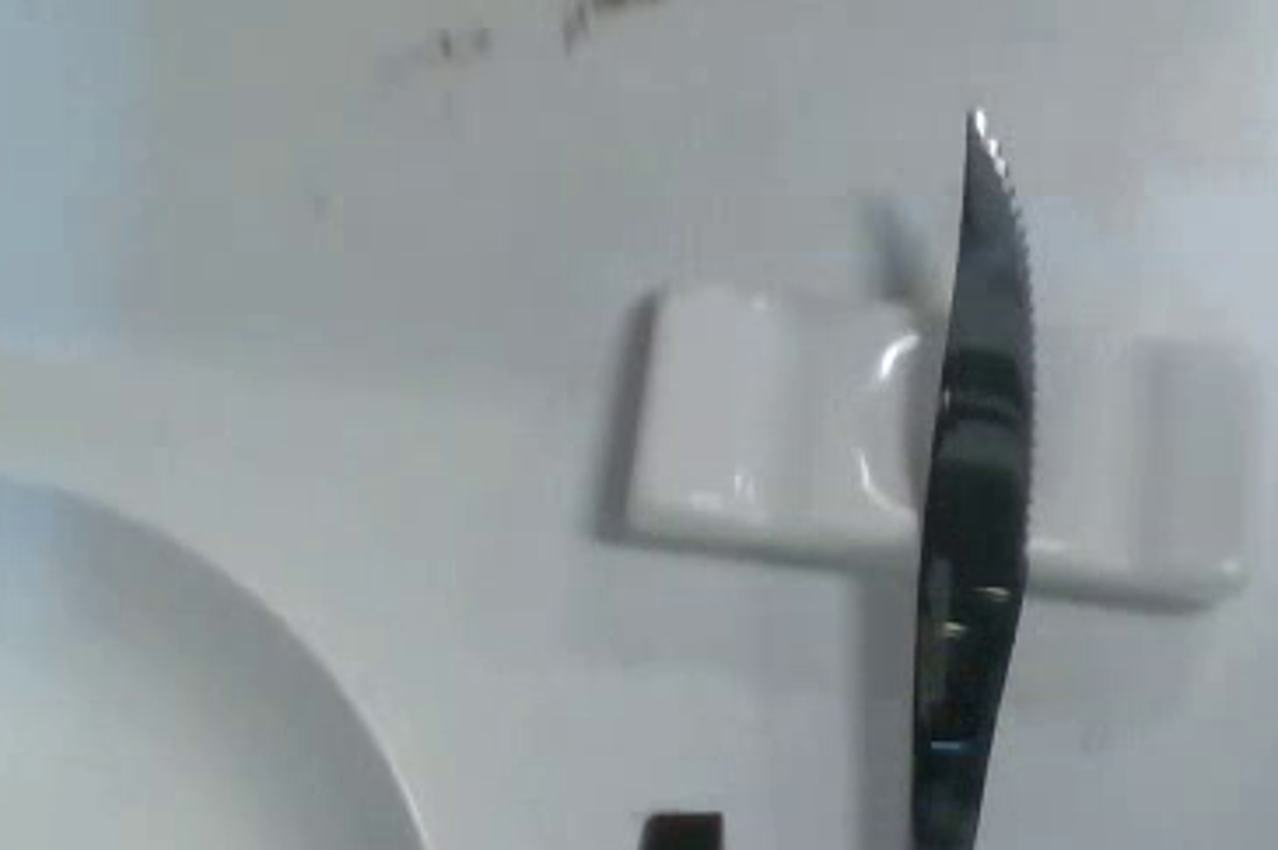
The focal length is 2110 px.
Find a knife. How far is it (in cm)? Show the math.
Pixel: (982, 428)
Opposite edges: (919, 620), (1016, 626)
Size in pixels = sqrt((1016 - 919)^2 + (626 - 620)^2) = 97 px
Physical size ≈ 1.5 cm
Distance from the camera = focal length * physical size / size in pixels = 2110 * 1.5 / 97 = 32.6 cm
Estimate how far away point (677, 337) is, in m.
0.344
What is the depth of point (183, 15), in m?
0.358
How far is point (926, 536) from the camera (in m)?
0.335
